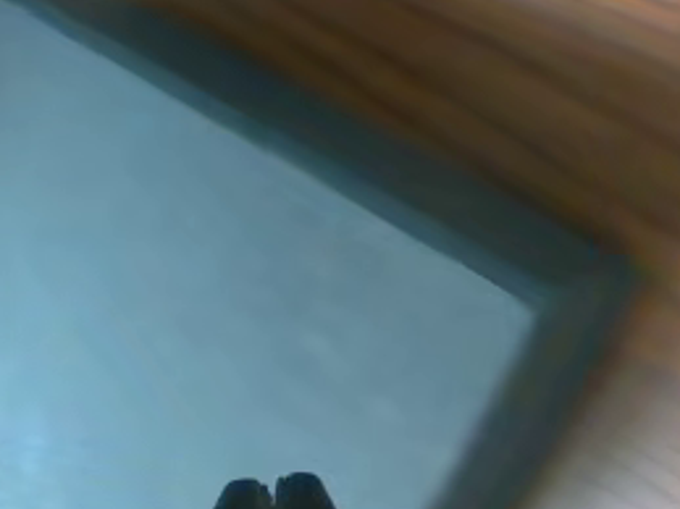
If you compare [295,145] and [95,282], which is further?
[95,282]

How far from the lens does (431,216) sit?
0.17 metres

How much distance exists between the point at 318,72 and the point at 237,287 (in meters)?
0.10

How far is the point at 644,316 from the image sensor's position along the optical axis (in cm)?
22.1

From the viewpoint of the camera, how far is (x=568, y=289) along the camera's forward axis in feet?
0.54

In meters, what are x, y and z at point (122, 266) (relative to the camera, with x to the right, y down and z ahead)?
(-0.052, 0.003, 0.199)

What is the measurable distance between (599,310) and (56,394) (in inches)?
5.30

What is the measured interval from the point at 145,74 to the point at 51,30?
0.04m

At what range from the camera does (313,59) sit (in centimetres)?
26.4

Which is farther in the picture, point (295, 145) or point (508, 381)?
point (295, 145)

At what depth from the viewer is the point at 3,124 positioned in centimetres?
21.8

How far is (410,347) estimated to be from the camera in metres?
0.16

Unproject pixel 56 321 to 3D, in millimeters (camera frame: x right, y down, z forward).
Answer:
(-72, 17, 211)

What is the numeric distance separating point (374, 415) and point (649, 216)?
9.6cm

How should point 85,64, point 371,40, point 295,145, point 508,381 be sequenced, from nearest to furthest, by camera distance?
point 508,381, point 295,145, point 85,64, point 371,40

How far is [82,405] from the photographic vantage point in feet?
0.68

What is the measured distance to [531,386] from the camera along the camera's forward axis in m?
0.17

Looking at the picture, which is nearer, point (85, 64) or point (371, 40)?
point (85, 64)

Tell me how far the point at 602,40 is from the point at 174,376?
0.14 meters

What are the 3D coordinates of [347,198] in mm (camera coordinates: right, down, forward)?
(1, -11, 168)

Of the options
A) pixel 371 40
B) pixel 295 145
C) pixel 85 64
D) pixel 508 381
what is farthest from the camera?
pixel 371 40

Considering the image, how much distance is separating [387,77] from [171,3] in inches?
3.50

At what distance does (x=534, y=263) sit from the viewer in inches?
6.59
